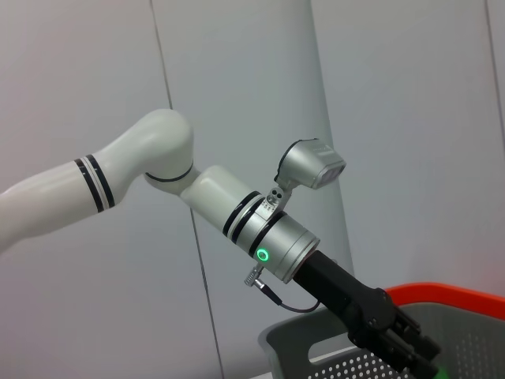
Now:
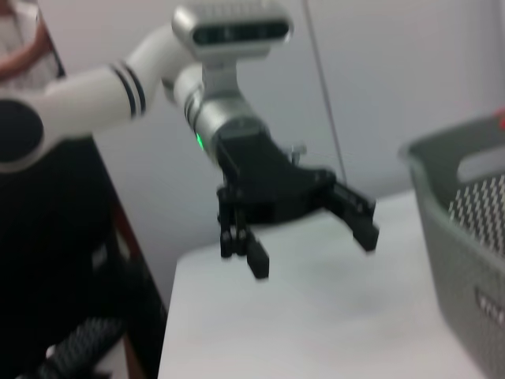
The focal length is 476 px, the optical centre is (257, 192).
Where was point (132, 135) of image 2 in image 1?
[10, 303]
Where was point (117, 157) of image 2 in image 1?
out of view
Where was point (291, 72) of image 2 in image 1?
[178, 250]
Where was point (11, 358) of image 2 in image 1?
out of view
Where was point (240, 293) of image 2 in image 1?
out of view
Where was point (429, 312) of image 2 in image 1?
out of view
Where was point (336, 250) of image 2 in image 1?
out of view
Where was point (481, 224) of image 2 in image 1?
out of view
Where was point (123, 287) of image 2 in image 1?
out of view
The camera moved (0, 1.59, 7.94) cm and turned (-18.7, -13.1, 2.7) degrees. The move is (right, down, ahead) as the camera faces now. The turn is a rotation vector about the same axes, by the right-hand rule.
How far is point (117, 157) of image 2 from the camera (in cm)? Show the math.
Same point in image 1: out of view, so can't triangulate
Depth by eye ≈ 80.8 cm
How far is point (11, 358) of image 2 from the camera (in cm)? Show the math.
Same point in image 1: out of view, so can't triangulate
Depth by eye ≈ 78.6 cm
